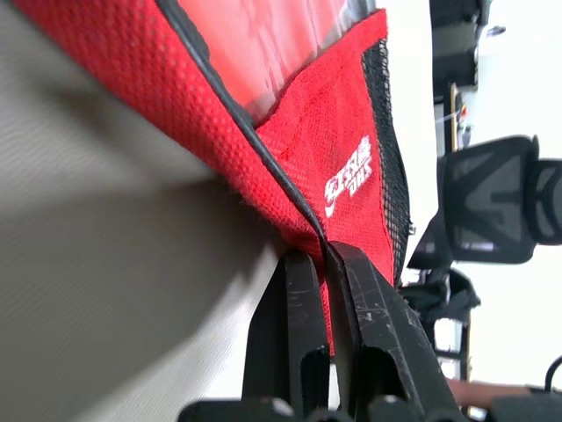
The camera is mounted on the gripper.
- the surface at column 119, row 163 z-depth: 6.9 centimetres
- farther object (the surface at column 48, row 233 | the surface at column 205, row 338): The surface at column 205, row 338
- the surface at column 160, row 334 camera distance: 8.0 centimetres
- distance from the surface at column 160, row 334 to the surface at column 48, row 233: 3.4 centimetres
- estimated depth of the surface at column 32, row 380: 6.2 centimetres
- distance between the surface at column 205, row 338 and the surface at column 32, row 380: 4.0 centimetres
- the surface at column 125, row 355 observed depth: 7.4 centimetres
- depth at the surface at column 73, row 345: 6.6 centimetres
